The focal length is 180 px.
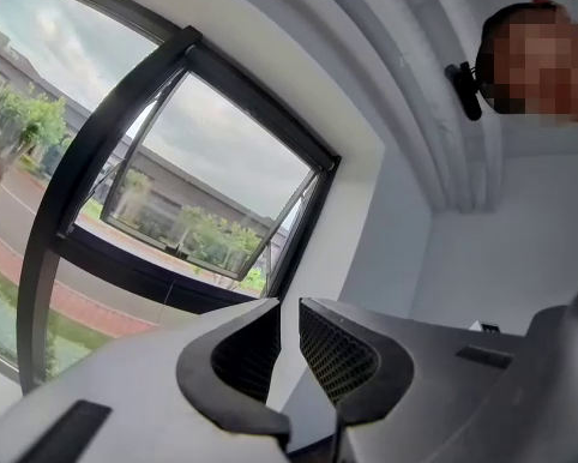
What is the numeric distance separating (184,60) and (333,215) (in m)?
0.88

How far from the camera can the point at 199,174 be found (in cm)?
74.1

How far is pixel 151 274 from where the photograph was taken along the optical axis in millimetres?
500

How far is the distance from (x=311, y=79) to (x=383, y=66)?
336 mm

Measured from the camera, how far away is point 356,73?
0.57 metres

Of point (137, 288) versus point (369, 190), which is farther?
point (369, 190)

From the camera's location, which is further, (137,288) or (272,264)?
(272,264)

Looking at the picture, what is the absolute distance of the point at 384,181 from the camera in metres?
0.72

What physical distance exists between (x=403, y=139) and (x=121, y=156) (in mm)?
1385

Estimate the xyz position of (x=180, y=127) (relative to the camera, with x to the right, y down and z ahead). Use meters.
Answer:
(-0.464, -0.432, 0.624)

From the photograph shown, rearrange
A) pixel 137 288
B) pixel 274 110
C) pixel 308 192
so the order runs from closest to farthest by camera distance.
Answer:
pixel 137 288 → pixel 274 110 → pixel 308 192

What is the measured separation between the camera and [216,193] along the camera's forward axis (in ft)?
2.68

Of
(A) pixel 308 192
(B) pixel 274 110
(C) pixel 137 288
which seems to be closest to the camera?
(C) pixel 137 288

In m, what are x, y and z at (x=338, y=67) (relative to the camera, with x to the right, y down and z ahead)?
(0.188, -0.599, 0.500)

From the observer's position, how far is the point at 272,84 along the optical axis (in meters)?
0.59

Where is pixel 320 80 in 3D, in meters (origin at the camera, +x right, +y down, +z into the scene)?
(0.114, -0.524, 0.504)

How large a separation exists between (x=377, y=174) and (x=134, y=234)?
1110 millimetres

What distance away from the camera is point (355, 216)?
2.239ft

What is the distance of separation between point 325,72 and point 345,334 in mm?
698

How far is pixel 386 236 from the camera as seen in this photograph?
2.551ft

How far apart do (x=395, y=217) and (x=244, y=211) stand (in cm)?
76.7

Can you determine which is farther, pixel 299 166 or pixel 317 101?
pixel 299 166

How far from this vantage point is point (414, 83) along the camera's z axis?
53.0cm
